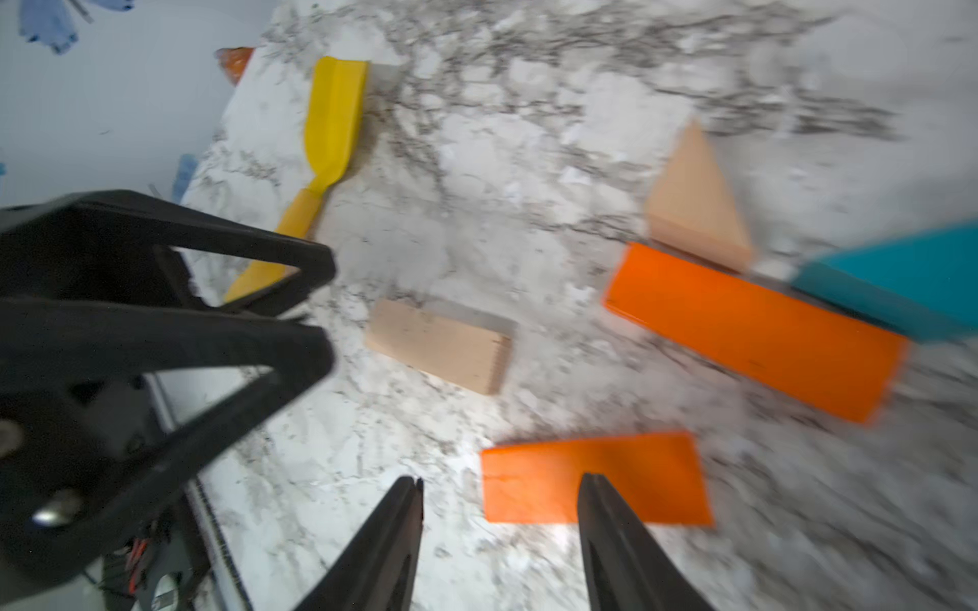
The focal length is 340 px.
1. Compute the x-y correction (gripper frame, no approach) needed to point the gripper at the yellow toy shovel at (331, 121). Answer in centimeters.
left 11.6, then up 8.7
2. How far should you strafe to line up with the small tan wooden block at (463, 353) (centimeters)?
left 1.4
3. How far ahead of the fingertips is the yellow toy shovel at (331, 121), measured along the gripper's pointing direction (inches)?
8.4
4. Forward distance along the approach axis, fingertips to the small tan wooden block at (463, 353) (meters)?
0.086
